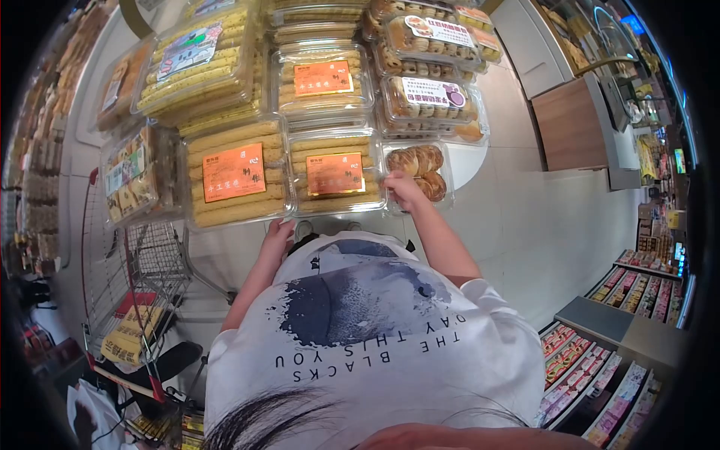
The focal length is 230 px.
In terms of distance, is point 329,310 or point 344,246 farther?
point 344,246

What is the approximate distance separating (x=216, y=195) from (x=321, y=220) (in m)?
0.95

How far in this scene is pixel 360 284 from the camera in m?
0.25

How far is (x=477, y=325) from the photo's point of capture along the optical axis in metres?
0.19

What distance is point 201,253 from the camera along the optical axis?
1219mm

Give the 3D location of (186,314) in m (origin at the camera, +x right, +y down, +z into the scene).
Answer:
(-1.164, 0.649, 1.202)

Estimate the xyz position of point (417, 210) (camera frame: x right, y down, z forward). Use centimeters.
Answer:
(13.5, -2.4, 47.1)

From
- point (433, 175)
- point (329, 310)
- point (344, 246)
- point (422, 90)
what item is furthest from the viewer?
point (433, 175)

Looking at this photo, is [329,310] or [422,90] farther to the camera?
[422,90]

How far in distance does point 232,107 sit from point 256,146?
109mm

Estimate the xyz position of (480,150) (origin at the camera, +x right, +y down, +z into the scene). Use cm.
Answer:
(46.5, -25.9, 72.0)

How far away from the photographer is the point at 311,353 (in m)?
0.19

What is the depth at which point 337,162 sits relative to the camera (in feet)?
1.69

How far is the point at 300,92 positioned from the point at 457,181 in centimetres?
58.3

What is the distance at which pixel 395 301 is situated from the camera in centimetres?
22.3

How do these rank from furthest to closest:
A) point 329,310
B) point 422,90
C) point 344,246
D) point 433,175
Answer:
point 433,175 > point 422,90 > point 344,246 > point 329,310

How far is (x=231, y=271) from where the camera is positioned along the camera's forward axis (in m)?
1.22

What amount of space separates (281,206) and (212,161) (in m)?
0.16

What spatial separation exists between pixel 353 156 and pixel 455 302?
394mm

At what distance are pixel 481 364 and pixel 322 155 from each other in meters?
0.49

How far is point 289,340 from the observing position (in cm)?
20.3

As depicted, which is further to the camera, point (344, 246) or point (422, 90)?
point (422, 90)

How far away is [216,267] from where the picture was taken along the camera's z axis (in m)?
1.24
